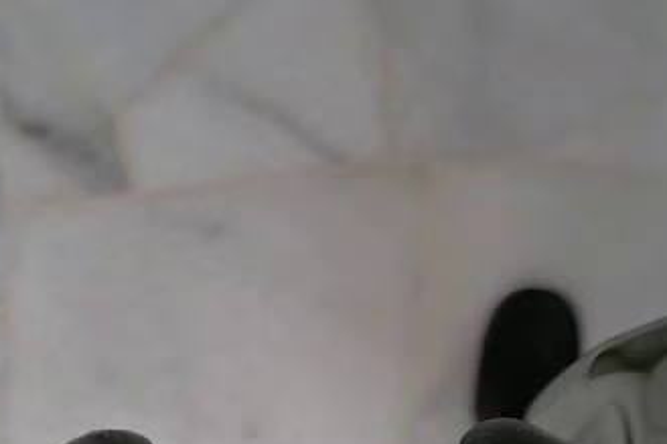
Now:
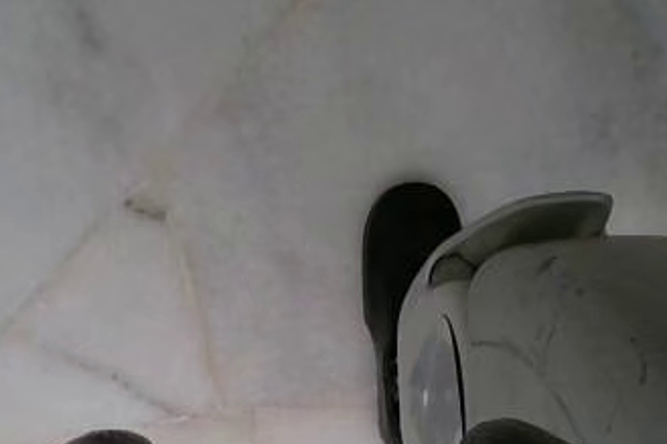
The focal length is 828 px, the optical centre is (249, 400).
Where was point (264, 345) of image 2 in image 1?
[443, 93]
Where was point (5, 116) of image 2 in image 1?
out of view
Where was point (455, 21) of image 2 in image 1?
out of view
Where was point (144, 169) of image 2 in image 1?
out of view
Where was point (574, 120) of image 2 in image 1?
out of view
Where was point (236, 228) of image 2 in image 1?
out of view
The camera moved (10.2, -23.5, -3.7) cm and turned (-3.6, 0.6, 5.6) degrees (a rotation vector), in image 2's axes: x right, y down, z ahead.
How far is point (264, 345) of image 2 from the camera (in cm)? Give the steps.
In image 1: (443, 93)
Lens distortion: small
Corrected for the turn = (443, 93) rotated by (3.6, -0.6, -5.6) degrees = (405, 15)
Disparity in y = 15 − 345 = -330 px
Pixels from centre = 15 − 400 = -385 px
Depth = (focal length × move down − pixels from centre × move ahead) / disparity = (828 × (-23.5) − (-385) × (-3.7)) / (-330) = (-19458 − 1424.5) / (-330) = -20882.5 / (-330) = 63.3 cm
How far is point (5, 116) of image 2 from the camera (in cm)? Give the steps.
In image 1: out of view, so can't triangulate
Depth ≈ 61.2 cm
